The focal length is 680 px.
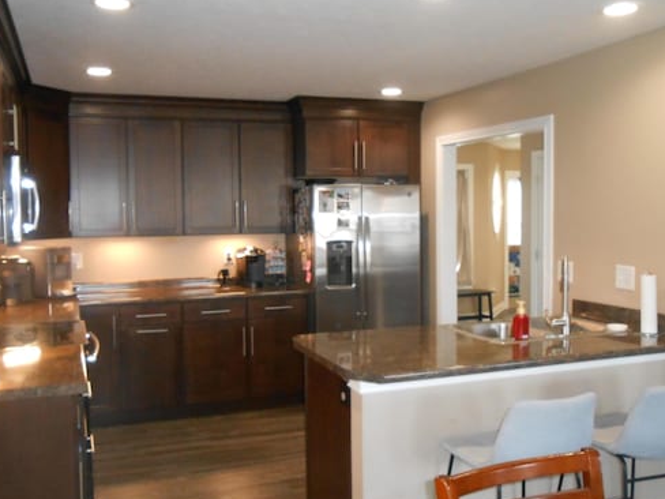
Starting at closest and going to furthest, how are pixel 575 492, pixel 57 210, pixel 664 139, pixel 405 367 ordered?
pixel 575 492
pixel 405 367
pixel 664 139
pixel 57 210

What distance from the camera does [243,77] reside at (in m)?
4.26

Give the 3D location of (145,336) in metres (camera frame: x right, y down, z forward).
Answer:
(-1.33, 0.62, 4.77)

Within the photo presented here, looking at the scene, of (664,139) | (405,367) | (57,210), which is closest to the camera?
(405,367)

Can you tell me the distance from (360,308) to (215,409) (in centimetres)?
132

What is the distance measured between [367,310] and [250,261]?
1.01 metres

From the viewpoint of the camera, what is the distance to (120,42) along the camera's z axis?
3.38 metres

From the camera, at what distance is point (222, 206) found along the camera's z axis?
207 inches

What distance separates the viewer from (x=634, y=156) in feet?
11.6

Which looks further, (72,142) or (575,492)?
(72,142)

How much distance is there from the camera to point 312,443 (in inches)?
126

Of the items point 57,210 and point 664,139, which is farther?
point 57,210

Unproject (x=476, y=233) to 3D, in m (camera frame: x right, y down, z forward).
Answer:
(1.78, -0.19, 8.49)

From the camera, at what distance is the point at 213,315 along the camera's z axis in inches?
194

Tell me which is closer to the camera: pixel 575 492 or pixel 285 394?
pixel 575 492

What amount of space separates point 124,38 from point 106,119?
1.73m

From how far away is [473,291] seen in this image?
8.15 meters

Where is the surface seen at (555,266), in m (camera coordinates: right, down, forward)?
(1.31, 0.10, 4.04)

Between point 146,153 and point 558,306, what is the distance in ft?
10.1

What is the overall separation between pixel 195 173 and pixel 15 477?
317 cm

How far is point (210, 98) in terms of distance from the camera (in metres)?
5.07

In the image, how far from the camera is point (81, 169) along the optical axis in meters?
4.88

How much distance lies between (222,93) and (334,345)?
8.21 ft
